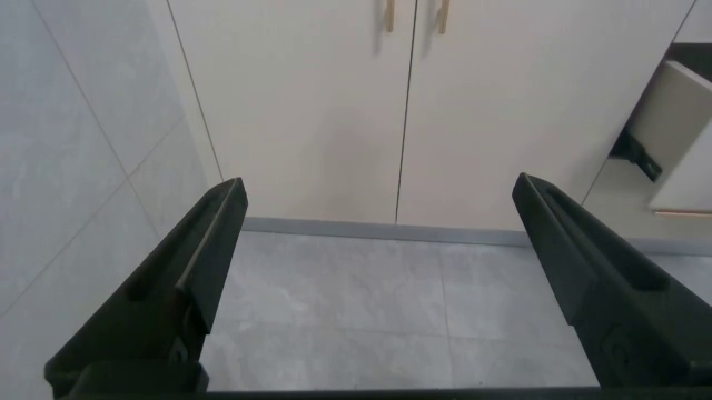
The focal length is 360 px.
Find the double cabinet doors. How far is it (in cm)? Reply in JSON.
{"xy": [334, 111], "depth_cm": 68.9}
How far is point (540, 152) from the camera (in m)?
0.722
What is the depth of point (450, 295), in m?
0.880
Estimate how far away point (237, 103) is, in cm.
68.8
